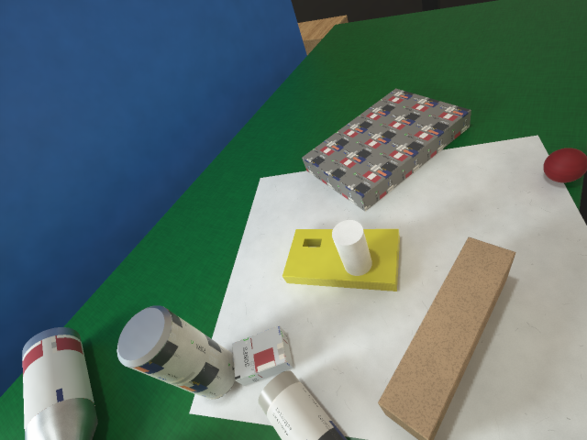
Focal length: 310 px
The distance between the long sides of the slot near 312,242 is 1.3 cm.
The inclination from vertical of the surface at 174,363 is 0°.
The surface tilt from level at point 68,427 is 54°.
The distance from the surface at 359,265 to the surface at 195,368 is 19.4 cm.
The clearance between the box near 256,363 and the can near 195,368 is 0.4 cm.
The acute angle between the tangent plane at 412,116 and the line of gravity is 90°.
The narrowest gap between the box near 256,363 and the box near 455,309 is 10.1 cm.
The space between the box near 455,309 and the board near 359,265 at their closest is 4.8 cm.
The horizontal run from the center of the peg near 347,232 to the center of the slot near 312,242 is 7.0 cm.
